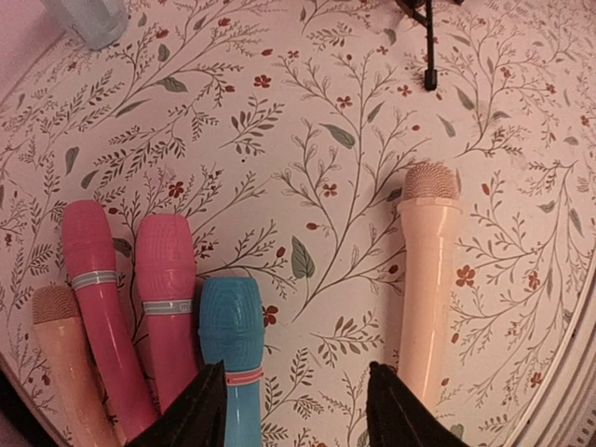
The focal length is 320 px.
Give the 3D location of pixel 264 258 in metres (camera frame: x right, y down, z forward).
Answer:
(-0.023, 0.030, 0.239)

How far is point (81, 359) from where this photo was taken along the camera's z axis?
19.4cm

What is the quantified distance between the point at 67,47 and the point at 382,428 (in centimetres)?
50.2

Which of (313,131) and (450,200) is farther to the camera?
(313,131)

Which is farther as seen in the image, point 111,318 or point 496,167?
point 496,167

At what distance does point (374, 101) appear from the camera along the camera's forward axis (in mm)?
272

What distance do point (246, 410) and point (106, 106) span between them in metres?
0.310

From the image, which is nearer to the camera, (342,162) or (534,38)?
(342,162)

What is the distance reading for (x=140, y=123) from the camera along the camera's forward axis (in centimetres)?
27.2

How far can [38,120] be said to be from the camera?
0.281 metres

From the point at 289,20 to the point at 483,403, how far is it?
419mm

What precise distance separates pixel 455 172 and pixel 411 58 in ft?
0.433

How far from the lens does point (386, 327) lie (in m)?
0.224

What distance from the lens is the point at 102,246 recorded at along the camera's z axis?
0.218 metres

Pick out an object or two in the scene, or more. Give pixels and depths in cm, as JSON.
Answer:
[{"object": "blue microphone", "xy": [230, 321], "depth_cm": 19.1}, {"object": "peach microphone", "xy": [428, 270], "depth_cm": 20.3}]

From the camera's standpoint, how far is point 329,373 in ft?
0.710

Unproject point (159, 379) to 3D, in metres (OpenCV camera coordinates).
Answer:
(-0.093, 0.111, 0.187)

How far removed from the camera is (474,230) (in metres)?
0.241
